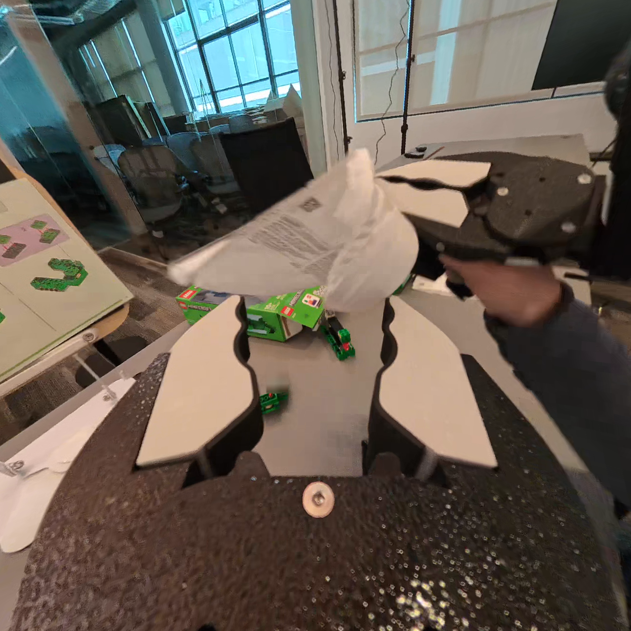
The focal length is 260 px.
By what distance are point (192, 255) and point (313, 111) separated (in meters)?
2.760

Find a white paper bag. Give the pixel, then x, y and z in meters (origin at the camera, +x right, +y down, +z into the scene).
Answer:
(307, 235), at (-0.004, -0.042, 0.140)

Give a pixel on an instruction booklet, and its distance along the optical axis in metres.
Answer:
(44, 269), 0.331 metres

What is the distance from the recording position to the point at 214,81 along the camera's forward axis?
4769 mm

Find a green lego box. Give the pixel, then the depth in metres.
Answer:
[283, 315], 0.491 metres

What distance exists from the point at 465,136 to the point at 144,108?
503.9cm

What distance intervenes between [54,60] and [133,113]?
188.1cm

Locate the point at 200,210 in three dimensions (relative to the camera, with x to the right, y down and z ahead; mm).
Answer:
(-1517, -1387, 3486)

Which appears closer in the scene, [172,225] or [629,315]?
[629,315]

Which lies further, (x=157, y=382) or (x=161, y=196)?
(x=161, y=196)

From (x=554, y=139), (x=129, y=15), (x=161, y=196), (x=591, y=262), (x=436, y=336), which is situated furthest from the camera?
(x=129, y=15)

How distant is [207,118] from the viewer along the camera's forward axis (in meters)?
4.426

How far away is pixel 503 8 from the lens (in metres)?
2.600

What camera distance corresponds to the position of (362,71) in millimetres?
3502

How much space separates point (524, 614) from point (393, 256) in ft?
0.393

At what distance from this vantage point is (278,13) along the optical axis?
363.6cm

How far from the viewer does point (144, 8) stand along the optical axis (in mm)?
4351

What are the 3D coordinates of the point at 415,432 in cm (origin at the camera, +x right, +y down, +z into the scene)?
(2.5, 2.9, 6.5)

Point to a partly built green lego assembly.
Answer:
(338,338)

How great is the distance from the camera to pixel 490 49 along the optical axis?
110.10 inches

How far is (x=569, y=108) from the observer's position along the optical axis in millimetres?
2685

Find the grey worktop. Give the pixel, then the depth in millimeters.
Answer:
[317,420], 399 millimeters
